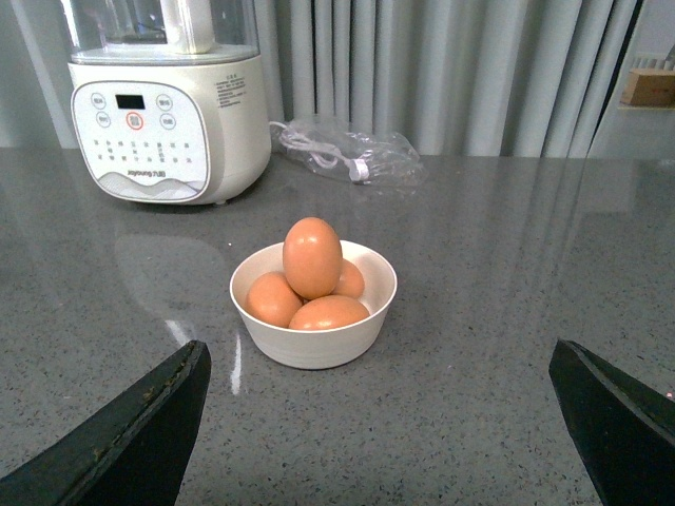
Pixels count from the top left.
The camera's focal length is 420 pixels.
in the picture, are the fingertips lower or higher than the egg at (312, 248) Lower
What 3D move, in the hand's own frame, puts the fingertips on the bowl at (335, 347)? 0.4in to the left, 4.5in down, 5.1in forward
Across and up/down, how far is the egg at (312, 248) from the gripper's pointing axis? 1.0in to the left, 2.6in down
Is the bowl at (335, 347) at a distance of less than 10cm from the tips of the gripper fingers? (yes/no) No
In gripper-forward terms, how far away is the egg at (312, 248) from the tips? Approximately 6.8in
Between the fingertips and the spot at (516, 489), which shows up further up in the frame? The fingertips
